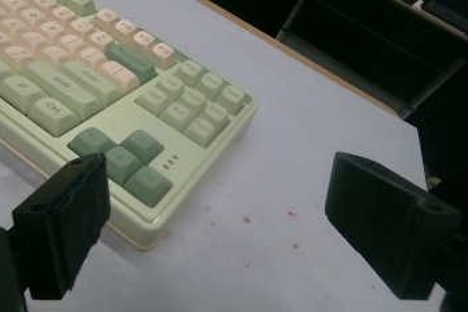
In terms of width, is the Ctrl key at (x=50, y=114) larger than 0.9 centimetres? Return JSON.
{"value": true}
where is the keyboard at (x=71, y=83) relative to the Ctrl key at (x=50, y=114) in camera left/right, up/down, forward/back terms? Measure in centimeters. Positive means right and down and forward. Return JSON.
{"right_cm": 0.3, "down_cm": -2.2, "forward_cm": 1.9}
